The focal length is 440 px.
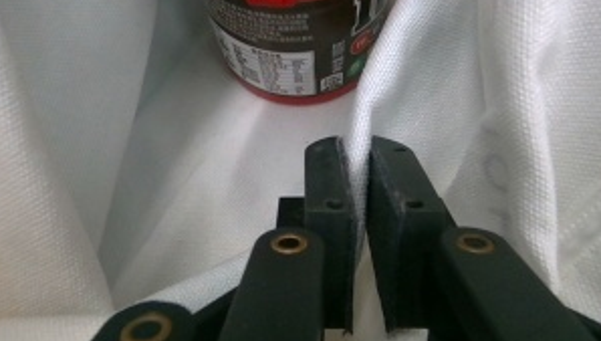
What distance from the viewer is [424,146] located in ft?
0.33

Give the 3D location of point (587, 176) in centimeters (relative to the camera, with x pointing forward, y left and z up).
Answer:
(8.5, -5.7, -0.1)

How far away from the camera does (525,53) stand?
0.08 meters

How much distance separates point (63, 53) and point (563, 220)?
13.4cm

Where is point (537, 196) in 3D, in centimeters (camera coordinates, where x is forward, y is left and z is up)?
(8.3, -4.5, -0.5)

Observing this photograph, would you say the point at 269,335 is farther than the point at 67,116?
No

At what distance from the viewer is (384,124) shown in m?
0.10

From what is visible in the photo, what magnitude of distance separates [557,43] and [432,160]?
1.34 inches

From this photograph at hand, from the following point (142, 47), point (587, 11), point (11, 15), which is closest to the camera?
point (587, 11)

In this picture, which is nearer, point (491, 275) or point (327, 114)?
point (491, 275)

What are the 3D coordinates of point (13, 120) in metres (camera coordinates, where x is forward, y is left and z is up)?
(0.090, 0.059, 0.010)

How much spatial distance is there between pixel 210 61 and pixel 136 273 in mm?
83

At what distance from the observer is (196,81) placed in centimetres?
16.9

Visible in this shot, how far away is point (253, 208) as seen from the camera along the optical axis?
15.1cm

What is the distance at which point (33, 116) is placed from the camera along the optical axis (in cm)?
9.5

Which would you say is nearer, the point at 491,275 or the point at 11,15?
the point at 491,275

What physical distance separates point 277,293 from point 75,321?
46 mm

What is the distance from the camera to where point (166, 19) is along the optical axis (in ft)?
0.55

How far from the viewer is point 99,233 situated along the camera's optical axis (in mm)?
145

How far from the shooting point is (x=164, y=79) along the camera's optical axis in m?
0.17

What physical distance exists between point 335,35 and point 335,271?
3.02 inches

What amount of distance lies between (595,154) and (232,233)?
0.347 ft

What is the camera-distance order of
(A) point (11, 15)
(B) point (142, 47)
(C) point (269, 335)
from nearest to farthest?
1. (C) point (269, 335)
2. (A) point (11, 15)
3. (B) point (142, 47)
